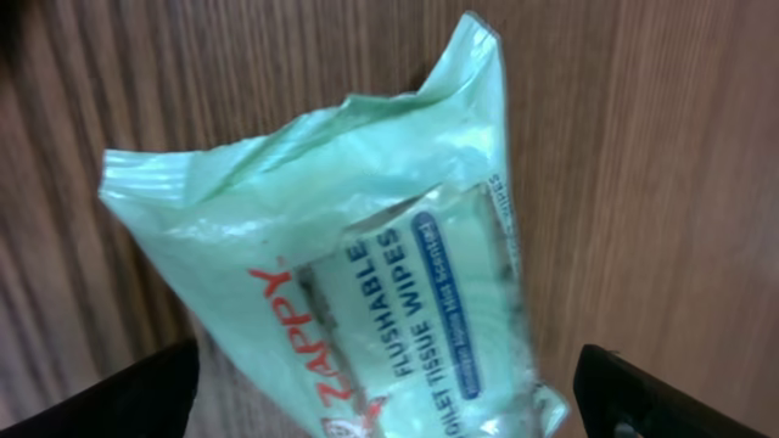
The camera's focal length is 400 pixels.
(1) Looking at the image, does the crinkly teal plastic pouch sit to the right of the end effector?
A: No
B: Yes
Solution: A
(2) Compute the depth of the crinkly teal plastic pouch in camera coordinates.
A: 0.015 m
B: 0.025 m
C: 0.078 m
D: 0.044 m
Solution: C
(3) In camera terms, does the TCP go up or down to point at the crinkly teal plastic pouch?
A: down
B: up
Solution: B
